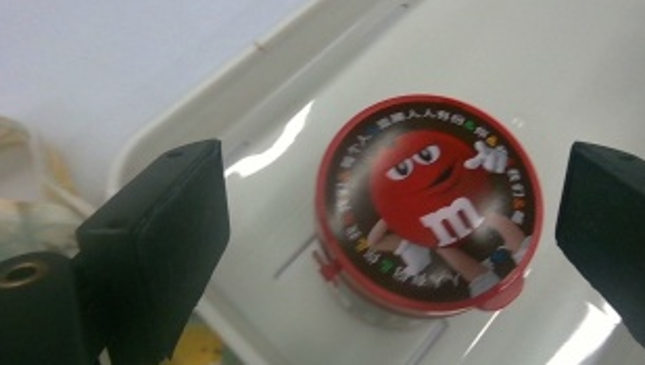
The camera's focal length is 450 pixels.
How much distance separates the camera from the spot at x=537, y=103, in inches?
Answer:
about 8.8 inches
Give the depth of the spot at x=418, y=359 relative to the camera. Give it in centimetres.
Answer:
about 18.1 centimetres
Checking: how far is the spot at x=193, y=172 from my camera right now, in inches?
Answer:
about 3.5 inches
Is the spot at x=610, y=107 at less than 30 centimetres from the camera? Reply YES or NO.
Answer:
YES
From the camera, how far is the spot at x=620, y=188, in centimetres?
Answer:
about 7.9 centimetres
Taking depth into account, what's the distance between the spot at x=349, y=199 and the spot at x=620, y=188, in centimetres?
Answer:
about 6.5 centimetres
